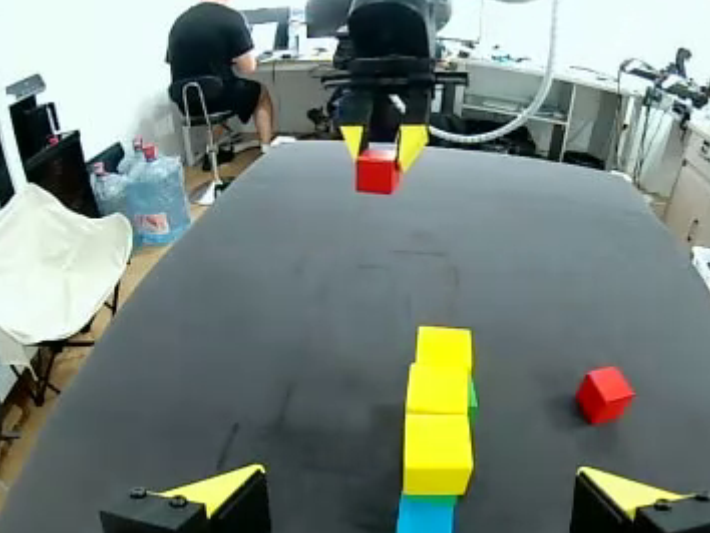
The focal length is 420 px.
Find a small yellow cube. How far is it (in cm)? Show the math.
Pixel: (436, 389)
Edges: (408, 388), (466, 388)
Size in pixels = 466 - 408 = 58 px
Actual size ≈ 3.0 cm
Depth = focal length · actual size / size in pixels = 420 · 3.0 / 58 = 21.7 cm
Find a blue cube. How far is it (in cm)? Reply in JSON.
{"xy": [424, 531], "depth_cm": 20.9}
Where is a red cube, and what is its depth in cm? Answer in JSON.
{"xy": [606, 395], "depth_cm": 28.8}
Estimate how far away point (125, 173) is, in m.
1.605
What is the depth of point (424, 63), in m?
0.326
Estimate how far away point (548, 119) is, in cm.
233.8
